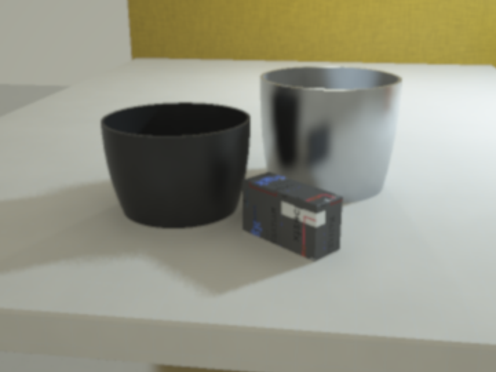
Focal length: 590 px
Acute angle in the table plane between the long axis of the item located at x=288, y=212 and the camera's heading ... 43 deg
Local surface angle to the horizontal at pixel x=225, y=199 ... 76 deg
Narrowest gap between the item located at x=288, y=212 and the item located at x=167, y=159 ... 1.6cm
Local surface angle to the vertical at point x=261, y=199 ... 0 deg
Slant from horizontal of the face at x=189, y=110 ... 87 deg
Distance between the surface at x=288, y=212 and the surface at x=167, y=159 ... 9.3cm
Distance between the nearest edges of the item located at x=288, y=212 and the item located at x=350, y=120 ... 4.5cm
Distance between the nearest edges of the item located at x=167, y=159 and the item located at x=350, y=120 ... 1.9cm
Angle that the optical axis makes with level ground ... 20 deg
